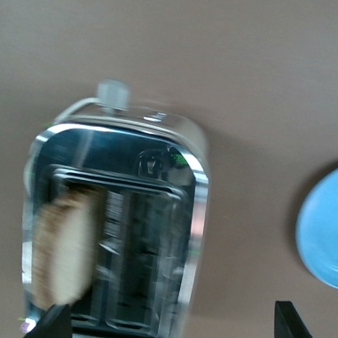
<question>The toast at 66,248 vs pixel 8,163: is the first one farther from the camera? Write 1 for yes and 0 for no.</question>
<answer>0</answer>
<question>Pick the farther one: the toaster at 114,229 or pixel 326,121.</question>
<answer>Pixel 326,121 is the more distant one.</answer>
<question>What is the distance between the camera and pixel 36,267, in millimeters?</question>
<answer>Roughly 266 mm from the viewpoint.</answer>
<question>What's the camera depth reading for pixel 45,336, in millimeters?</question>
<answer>126 mm.</answer>
